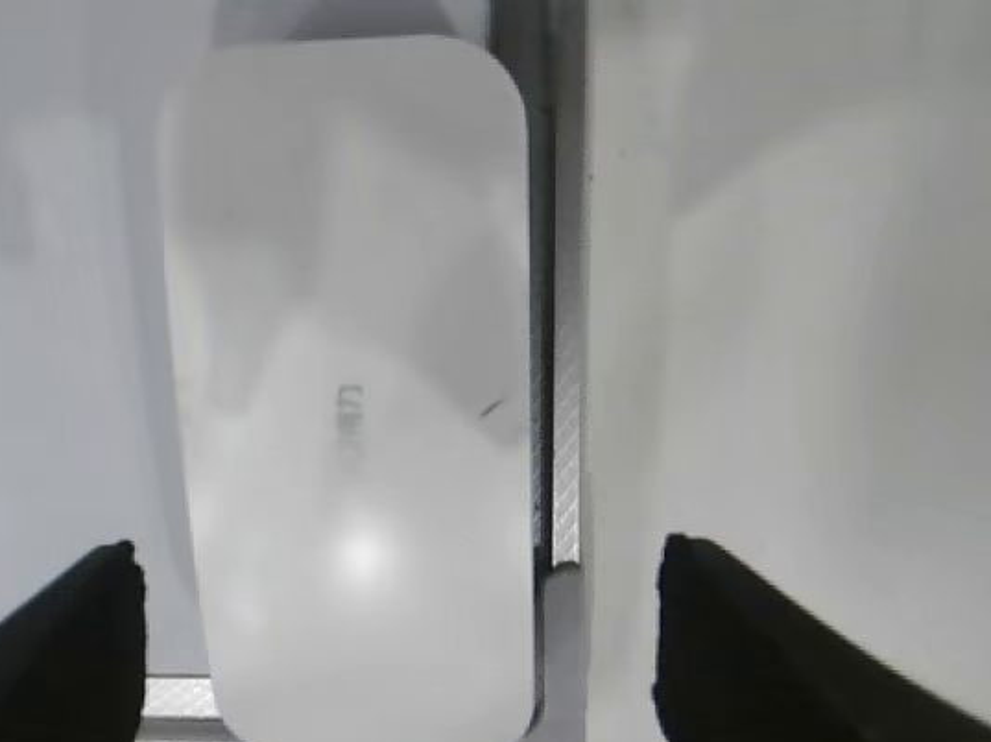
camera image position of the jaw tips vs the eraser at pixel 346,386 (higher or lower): lower
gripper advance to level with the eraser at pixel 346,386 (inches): 1.6
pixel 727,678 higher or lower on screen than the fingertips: lower
